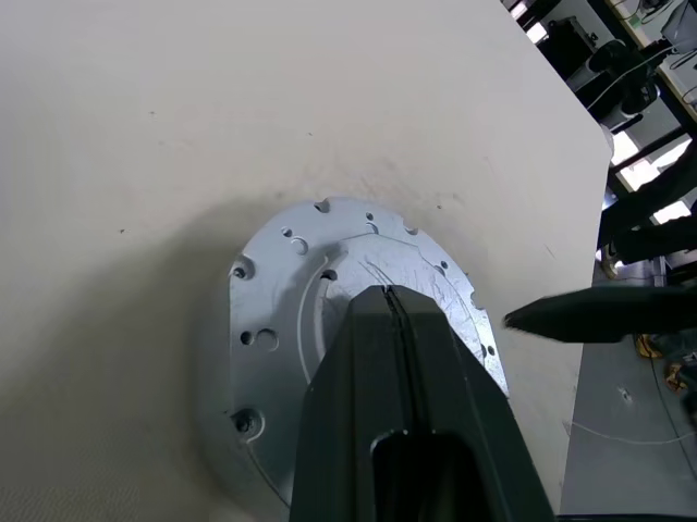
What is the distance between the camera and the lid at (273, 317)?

Approx. 10 cm

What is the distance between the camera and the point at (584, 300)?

Approx. 16 cm

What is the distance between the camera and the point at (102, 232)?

Approx. 12 cm

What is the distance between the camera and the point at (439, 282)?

Approx. 14 cm

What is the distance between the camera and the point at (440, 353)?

Approx. 7 cm

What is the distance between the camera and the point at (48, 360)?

Approx. 10 cm

